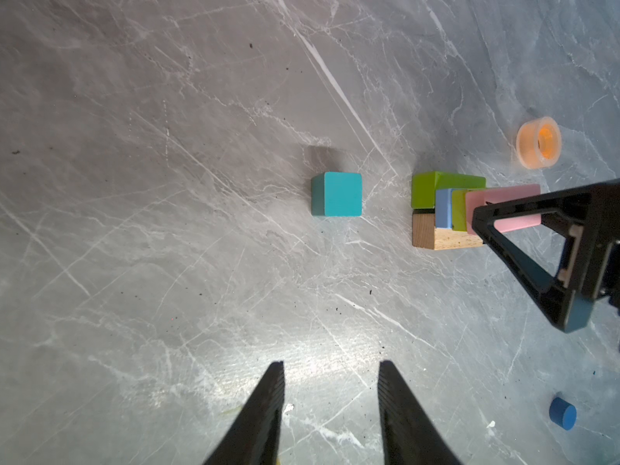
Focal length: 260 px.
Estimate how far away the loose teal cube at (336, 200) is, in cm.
17.7
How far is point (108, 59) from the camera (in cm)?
15.9
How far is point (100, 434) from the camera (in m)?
0.164
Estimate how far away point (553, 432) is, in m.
0.346
